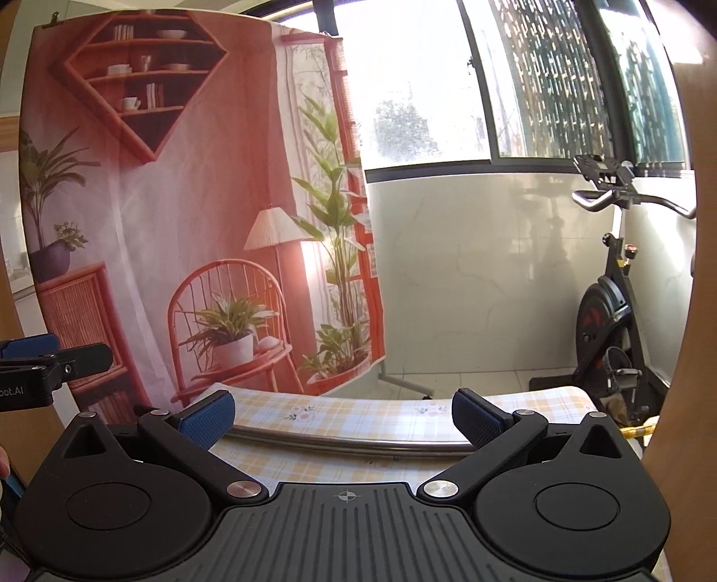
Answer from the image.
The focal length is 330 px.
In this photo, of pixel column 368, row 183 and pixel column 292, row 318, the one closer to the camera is pixel column 292, row 318.
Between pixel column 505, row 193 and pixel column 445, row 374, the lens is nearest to pixel column 505, row 193.
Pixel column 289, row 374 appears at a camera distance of 118 cm.
